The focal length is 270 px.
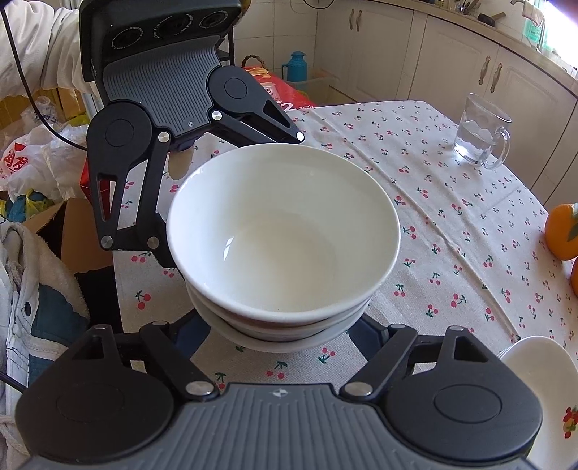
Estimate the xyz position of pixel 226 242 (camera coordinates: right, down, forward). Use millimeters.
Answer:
(-29, -3, 145)

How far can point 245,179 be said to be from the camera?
5.73 inches

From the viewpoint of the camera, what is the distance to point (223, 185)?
0.14m

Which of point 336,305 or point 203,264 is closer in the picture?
point 336,305

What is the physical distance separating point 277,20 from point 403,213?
5.574 feet

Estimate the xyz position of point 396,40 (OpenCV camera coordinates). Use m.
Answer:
(0.579, -1.032, 0.941)

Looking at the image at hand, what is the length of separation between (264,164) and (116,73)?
0.361ft

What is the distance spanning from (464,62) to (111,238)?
4.224 feet

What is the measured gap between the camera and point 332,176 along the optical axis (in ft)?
0.47

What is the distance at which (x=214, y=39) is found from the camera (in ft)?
0.43

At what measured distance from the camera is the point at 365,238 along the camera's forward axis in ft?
0.42

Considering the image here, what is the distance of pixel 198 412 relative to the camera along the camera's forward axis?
4.8cm

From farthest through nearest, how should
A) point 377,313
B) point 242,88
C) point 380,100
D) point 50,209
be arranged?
point 380,100 > point 50,209 > point 377,313 > point 242,88

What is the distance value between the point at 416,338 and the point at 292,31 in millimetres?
1900

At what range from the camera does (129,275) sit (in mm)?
200

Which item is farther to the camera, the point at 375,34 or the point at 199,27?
the point at 375,34

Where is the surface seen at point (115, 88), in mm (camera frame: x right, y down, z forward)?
(-98, -95, 117)

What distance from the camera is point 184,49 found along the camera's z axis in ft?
0.42

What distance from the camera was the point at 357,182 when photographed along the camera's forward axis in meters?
0.14

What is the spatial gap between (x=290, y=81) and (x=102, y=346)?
67.40 inches

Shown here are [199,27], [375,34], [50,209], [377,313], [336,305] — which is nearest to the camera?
[336,305]

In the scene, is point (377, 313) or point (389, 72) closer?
point (377, 313)

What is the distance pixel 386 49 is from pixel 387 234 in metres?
1.46
